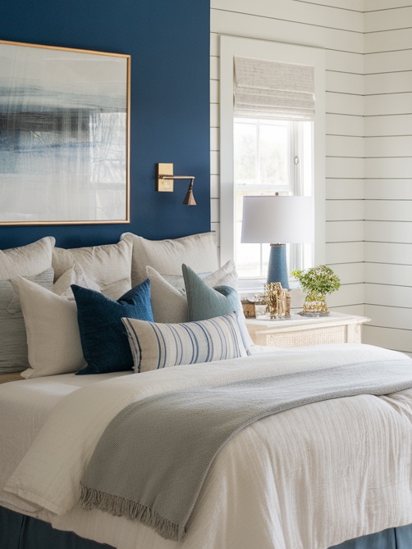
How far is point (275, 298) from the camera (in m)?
5.293
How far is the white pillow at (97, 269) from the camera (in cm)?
457.8
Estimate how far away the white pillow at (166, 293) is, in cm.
446.5
